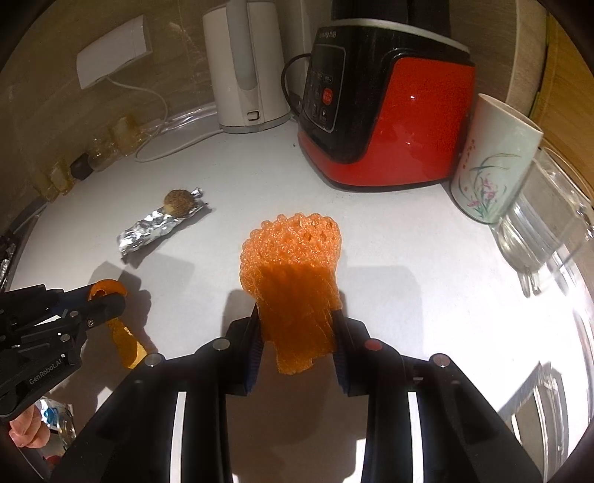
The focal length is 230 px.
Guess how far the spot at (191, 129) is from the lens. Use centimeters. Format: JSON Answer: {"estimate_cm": 43.2}
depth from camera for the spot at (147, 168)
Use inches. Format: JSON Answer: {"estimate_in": 13.6}
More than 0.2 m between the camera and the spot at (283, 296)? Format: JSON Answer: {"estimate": false}
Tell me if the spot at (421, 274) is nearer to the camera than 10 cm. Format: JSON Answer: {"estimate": false}
